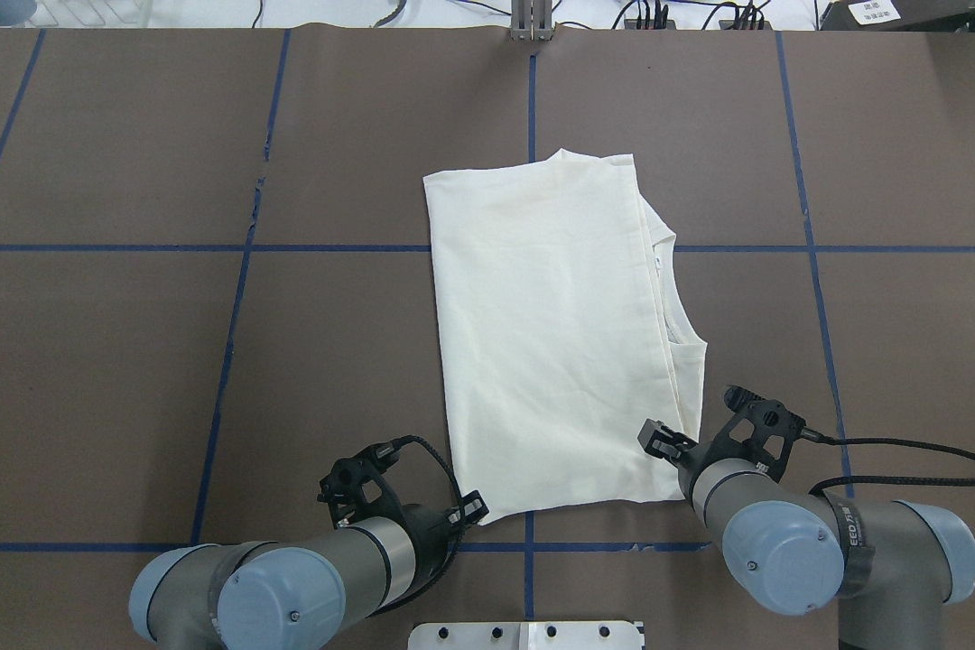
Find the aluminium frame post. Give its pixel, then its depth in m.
(531, 20), 0.991 m
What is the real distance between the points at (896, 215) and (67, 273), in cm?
118.2
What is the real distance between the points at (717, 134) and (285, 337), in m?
0.699
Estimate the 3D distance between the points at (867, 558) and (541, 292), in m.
0.514
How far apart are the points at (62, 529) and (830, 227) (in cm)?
107.5
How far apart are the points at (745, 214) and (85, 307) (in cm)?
93.2
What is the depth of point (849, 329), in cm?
86.1
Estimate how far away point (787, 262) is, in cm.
89.5
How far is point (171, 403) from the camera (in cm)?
81.9
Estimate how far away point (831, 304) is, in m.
0.868
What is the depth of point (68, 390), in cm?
81.9
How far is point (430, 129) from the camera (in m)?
0.974
